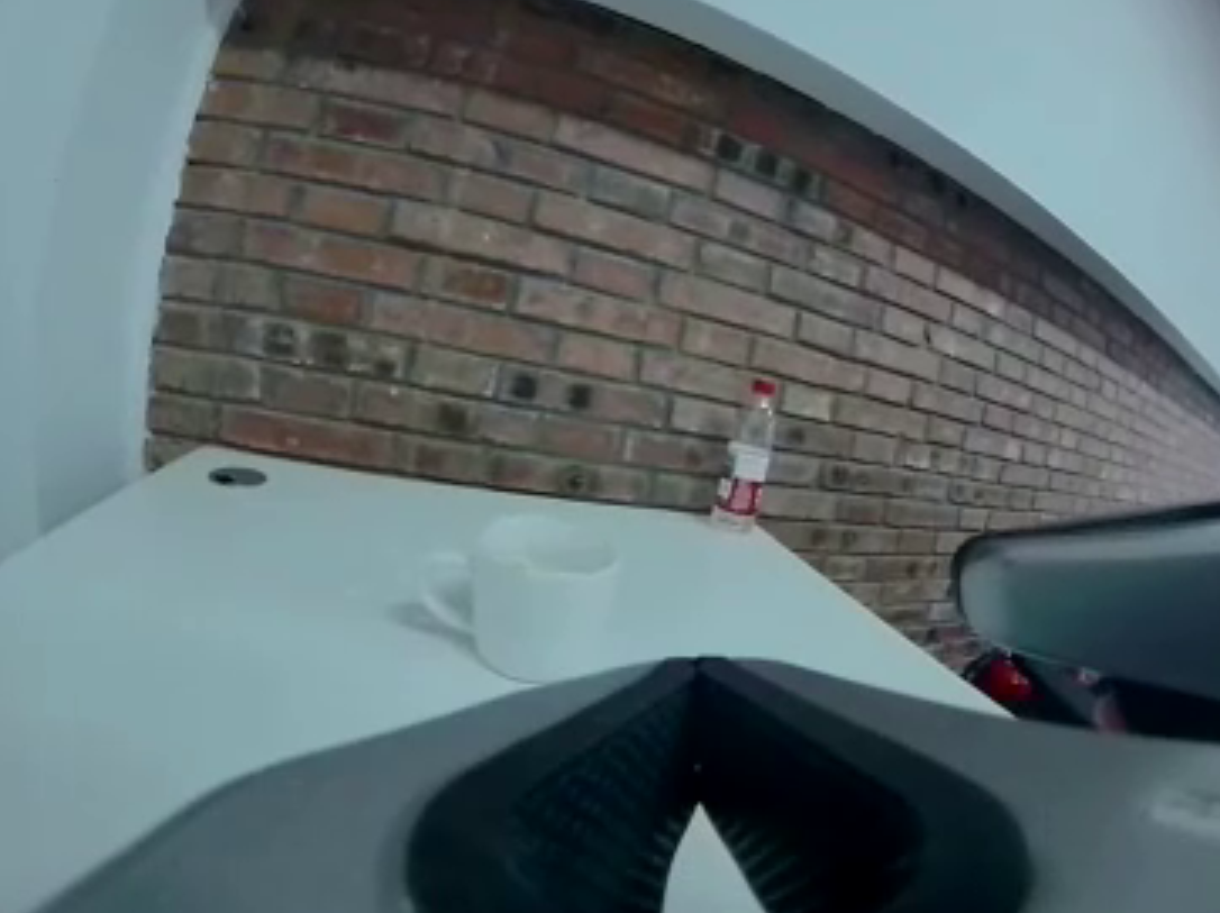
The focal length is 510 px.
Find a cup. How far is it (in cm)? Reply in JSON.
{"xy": [544, 591], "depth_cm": 30.5}
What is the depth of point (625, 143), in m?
0.65
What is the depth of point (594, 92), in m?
0.62
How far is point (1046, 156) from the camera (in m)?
0.78
